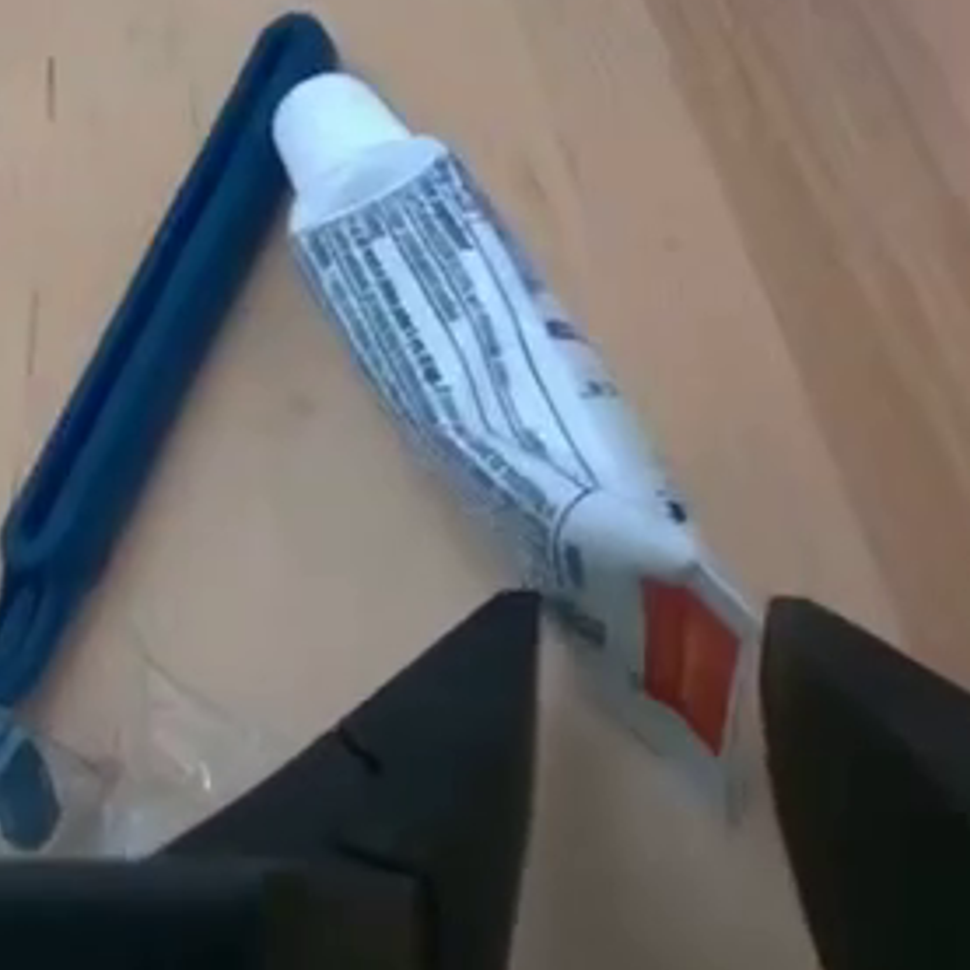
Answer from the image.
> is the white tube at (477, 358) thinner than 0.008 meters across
No
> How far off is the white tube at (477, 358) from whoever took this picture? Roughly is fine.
0.11 meters
